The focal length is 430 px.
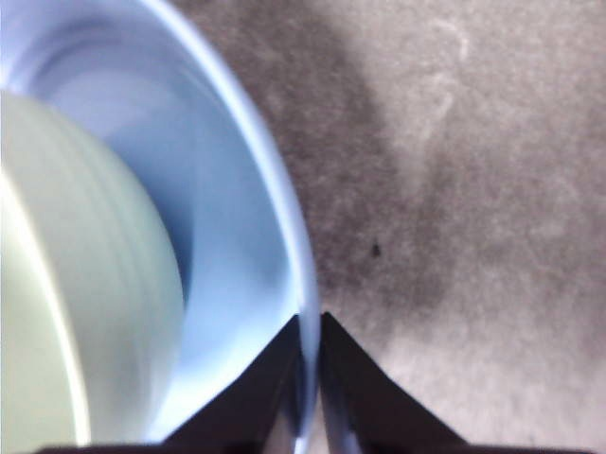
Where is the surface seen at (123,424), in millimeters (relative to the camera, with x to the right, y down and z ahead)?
(-44, 47, 101)

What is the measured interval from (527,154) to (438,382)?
6.7 cm

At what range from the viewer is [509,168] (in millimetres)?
102

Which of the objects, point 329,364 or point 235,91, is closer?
point 329,364

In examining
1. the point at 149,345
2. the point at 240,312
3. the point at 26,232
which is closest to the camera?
the point at 26,232

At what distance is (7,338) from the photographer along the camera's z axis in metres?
0.163

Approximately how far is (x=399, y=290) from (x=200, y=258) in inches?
2.66

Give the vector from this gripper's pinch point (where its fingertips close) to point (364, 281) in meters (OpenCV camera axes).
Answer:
(0.015, -0.013, 0.002)

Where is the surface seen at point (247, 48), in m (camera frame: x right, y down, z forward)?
(-0.018, -0.052, 0.124)

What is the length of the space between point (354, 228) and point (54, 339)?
124 millimetres

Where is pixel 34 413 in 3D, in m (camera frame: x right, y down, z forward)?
(-0.101, 0.069, 0.156)

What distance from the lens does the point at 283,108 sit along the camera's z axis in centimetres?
12.4

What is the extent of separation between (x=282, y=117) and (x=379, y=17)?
0.121 feet

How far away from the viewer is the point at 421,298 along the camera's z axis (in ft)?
0.387

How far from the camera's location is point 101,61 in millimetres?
145

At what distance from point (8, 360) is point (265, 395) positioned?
0.443 ft

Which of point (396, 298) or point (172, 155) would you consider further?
point (172, 155)

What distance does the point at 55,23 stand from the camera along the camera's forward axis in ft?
0.469

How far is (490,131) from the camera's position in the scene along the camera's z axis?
0.333 feet

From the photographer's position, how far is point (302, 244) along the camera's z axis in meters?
0.119

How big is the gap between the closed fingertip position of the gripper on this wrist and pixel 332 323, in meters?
0.011

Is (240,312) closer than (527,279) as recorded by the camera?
No

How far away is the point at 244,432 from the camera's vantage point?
6.9 cm

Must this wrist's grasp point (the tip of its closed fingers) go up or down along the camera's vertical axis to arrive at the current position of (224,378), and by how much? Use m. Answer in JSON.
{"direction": "down", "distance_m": 0.023}

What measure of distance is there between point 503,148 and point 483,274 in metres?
0.032

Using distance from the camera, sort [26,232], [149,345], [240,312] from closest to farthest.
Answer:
[26,232] → [149,345] → [240,312]

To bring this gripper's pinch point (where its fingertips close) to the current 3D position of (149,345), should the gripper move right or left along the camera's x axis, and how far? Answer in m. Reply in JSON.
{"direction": "left", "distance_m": 0.042}
